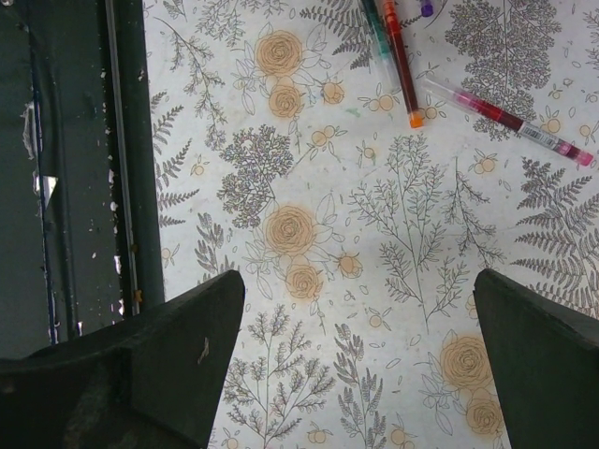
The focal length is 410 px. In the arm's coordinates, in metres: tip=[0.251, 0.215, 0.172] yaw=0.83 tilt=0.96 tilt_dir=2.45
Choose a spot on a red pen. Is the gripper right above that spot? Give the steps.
Red pen: at (445, 91)
Where the gripper would land: (374, 271)
Offset right in the image ≈ 0.056 m
Offset up in the image ≈ 0.140 m
Image right, in the arm's axes = (cos(yaw), sin(yaw)) = (cos(0.83), sin(0.83)) = (0.675, 0.738)
Image up, in the arm's axes = (-sin(yaw), cos(yaw)) = (-0.738, 0.675)
Move = offset right × image right + offset up × image up = 0.056 × (0.675, 0.738) + 0.140 × (-0.738, 0.675) = (-0.066, 0.136) m
Goal = tip + move = (0.251, 0.215) + (-0.066, 0.136) = (0.185, 0.351) m
Distance to move = √((-0.066)² + 0.136²) = 0.151 m
Lined up (within 0.02 m)? 0.151 ≥ 0.02, so no
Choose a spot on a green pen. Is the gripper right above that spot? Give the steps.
Green pen: at (382, 53)
Where the gripper would land: (374, 271)
Offset right in the image ≈ 0.008 m
Offset up in the image ≈ 0.172 m
Image right, in the arm's axes = (cos(yaw), sin(yaw)) = (cos(0.83), sin(0.83)) = (0.675, 0.738)
Image up, in the arm's axes = (-sin(yaw), cos(yaw)) = (-0.738, 0.675)
Move = offset right × image right + offset up × image up = 0.008 × (0.675, 0.738) + 0.172 × (-0.738, 0.675) = (-0.122, 0.122) m
Goal = tip + move = (0.251, 0.215) + (-0.122, 0.122) = (0.129, 0.337) m
Distance to move = √((-0.122)² + 0.122²) = 0.173 m
Lined up (within 0.02 m)? 0.173 ≥ 0.02, so no
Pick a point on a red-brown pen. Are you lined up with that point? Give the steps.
Red-brown pen: at (390, 18)
Where the gripper would land: (374, 271)
Offset right in the image ≈ 0.015 m
Offset up in the image ≈ 0.202 m
Image right, in the arm's axes = (cos(yaw), sin(yaw)) = (cos(0.83), sin(0.83)) = (0.675, 0.738)
Image up, in the arm's axes = (-sin(yaw), cos(yaw)) = (-0.738, 0.675)
Move = offset right × image right + offset up × image up = 0.015 × (0.675, 0.738) + 0.202 × (-0.738, 0.675) = (-0.139, 0.147) m
Goal = tip + move = (0.251, 0.215) + (-0.139, 0.147) = (0.112, 0.362) m
Distance to move = √((-0.139)² + 0.147²) = 0.202 m
Lined up (within 0.02 m)? 0.202 ≥ 0.02, so no
